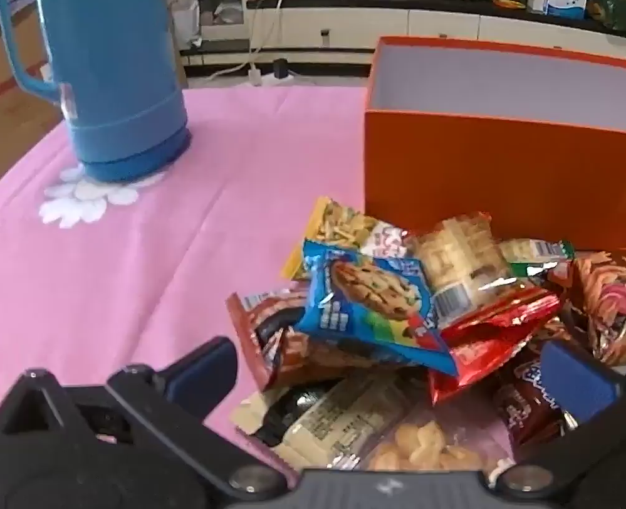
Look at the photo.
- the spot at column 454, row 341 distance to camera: 20.5cm
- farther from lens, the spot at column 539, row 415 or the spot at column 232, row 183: the spot at column 232, row 183
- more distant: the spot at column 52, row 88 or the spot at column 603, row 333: the spot at column 52, row 88
